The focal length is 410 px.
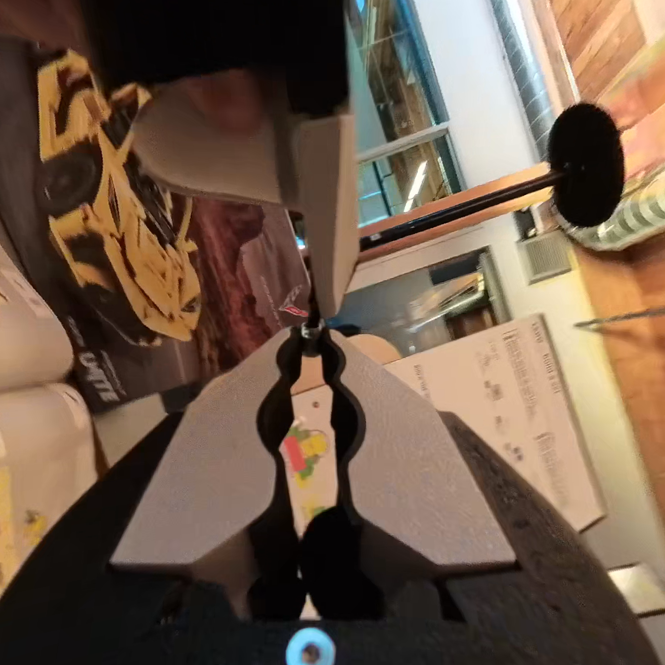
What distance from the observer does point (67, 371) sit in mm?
370

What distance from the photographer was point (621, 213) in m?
2.485

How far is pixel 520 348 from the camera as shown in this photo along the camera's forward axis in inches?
20.87

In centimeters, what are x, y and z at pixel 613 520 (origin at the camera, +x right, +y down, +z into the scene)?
(250.0, 169.5, 357.2)

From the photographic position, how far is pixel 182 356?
414 mm

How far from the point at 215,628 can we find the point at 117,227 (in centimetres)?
42.3

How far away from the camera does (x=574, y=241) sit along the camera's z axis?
3710 millimetres

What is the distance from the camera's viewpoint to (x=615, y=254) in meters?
3.706

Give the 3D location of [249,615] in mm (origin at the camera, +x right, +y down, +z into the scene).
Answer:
(-46, 157, 209)

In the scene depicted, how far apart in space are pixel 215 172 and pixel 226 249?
1.003 feet

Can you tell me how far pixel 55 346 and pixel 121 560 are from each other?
1.179ft

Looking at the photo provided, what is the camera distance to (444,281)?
3916 millimetres

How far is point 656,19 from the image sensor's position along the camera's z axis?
261.5 centimetres

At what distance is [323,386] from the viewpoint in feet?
1.389

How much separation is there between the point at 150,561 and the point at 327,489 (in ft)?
1.195

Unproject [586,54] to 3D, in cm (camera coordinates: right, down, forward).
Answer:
(204.4, -220.6, 364.1)
